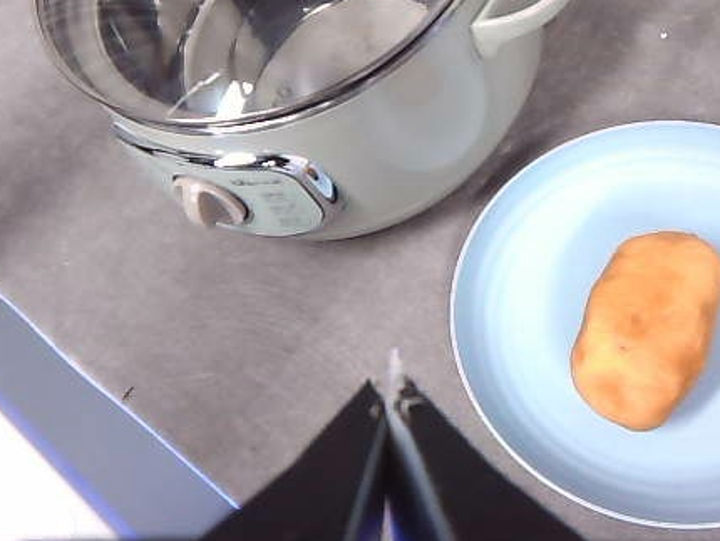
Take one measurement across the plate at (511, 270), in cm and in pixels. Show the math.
True span ≈ 19.8 cm
Edges: (677, 121), (677, 528)
Span in the image = 528 - 121 = 407 px
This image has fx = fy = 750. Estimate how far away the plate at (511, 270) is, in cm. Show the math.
Depth = focal length × true span / span in the image = 750 × 19.8 / 407 = 36.5 cm
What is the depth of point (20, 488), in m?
0.444
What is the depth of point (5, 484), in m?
0.448
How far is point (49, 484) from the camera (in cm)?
44.3
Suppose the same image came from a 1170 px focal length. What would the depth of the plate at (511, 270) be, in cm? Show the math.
Depth = focal length × true span / span in the image = 1170 × 19.8 / 407 = 56.9 cm
